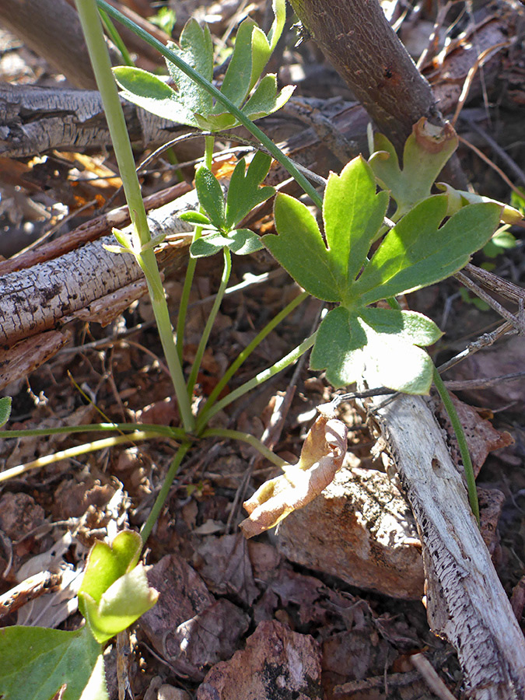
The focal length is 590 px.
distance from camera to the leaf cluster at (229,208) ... 0.144 m
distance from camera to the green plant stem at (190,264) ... 0.170 m
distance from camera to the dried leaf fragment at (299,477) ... 0.136 m
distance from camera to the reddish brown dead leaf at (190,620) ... 0.154 m
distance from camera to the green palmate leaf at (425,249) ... 0.125 m
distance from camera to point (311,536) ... 0.158 m
